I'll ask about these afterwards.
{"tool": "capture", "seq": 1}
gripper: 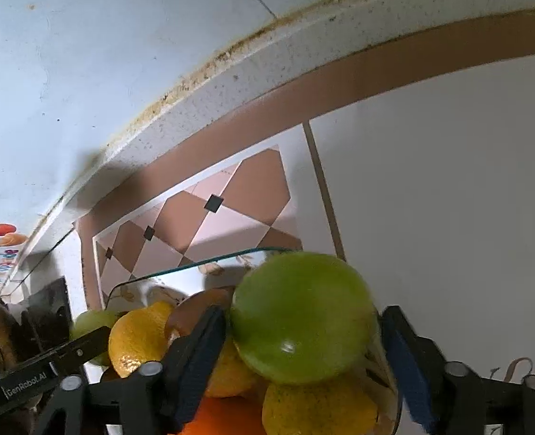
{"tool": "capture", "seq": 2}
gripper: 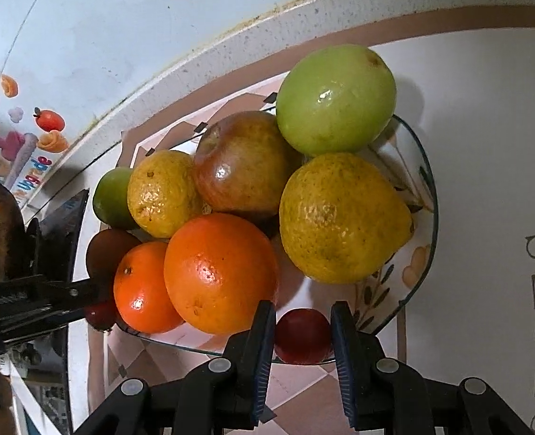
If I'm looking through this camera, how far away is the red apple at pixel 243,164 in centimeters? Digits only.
14.4
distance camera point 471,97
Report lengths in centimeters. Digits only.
14.8
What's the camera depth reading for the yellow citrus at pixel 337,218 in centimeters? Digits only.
10.5
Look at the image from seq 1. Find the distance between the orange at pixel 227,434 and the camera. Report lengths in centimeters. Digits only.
13.0
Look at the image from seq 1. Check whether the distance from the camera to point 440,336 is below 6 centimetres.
nope
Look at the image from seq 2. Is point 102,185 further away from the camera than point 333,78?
yep
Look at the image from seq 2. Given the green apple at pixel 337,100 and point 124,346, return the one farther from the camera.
point 124,346
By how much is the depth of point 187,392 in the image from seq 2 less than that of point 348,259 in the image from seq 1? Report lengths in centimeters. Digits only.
10.2
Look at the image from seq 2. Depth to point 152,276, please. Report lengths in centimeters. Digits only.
16.6
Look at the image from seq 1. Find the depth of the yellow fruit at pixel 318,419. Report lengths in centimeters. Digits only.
10.4
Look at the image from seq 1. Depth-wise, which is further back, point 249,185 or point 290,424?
point 249,185
